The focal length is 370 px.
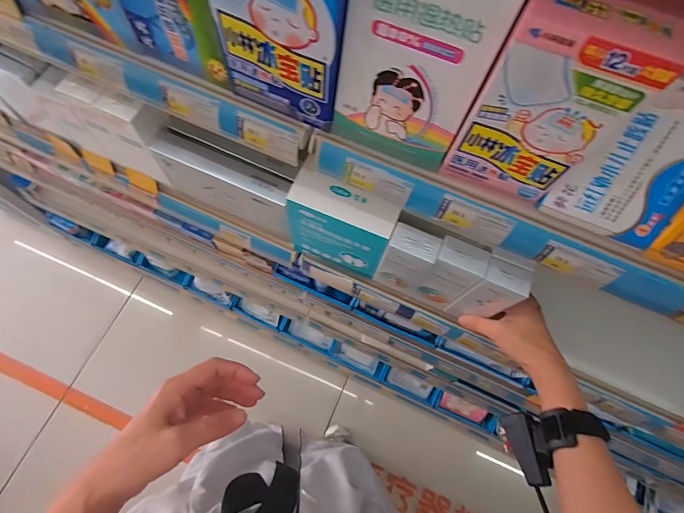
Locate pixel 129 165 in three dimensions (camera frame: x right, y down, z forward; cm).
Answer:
(-30.1, -12.9, 52.0)

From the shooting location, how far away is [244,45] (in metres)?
0.289

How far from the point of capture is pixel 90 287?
1.898 m

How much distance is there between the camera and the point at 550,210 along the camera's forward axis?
12.41 inches

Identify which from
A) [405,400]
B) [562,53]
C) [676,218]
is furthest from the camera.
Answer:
[405,400]

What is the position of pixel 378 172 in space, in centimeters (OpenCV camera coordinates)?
(3.4, -7.8, 34.6)

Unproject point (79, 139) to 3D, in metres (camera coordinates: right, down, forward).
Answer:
(-0.372, -0.165, 0.522)

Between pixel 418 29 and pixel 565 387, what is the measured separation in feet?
1.173

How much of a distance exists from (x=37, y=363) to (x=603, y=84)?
230.3 centimetres

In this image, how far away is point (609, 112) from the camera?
22.8 cm

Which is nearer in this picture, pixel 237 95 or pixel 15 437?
pixel 237 95

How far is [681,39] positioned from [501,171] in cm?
12.3

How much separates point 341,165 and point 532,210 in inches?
6.81

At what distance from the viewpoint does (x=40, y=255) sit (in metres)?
1.686

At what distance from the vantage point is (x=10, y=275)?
1.584 metres

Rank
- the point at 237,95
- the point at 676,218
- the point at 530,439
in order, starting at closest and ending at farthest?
1. the point at 676,218
2. the point at 237,95
3. the point at 530,439

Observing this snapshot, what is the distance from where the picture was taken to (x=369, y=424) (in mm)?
1363

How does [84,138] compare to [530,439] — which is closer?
[530,439]

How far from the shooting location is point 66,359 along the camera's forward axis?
6.051 feet

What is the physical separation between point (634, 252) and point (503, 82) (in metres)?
0.190

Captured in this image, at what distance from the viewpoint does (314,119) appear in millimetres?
335

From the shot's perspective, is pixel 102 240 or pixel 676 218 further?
pixel 102 240

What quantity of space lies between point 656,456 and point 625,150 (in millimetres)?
659
